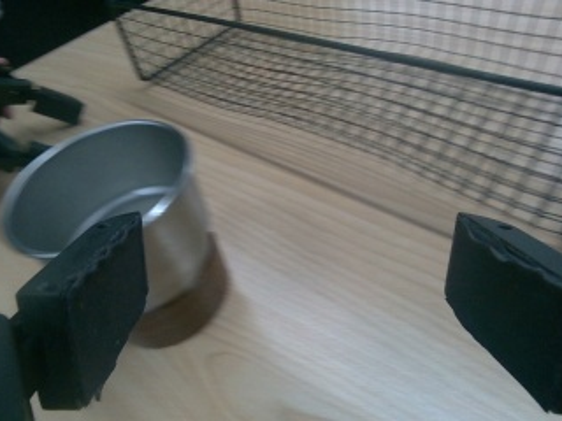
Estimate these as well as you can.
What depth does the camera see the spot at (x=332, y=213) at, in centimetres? Somewhere near 22.8 centimetres.
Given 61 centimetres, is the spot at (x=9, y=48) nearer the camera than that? nope
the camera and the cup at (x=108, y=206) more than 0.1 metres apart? yep
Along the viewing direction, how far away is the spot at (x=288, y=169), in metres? Roughly 0.261 metres from the viewpoint.
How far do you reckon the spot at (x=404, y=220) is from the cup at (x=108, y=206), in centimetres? ~16.0 centimetres
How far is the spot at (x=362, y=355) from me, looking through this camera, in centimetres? I'd say 17.0 centimetres.
